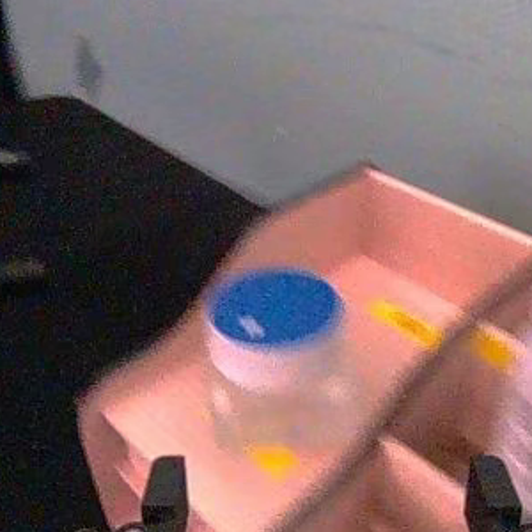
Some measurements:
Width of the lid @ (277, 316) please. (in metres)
approx. 0.047 m
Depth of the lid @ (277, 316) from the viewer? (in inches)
approx. 10.0 in
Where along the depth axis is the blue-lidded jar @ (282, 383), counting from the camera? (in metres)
approx. 0.249 m
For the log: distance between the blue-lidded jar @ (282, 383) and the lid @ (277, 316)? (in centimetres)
approx. 2.4 cm
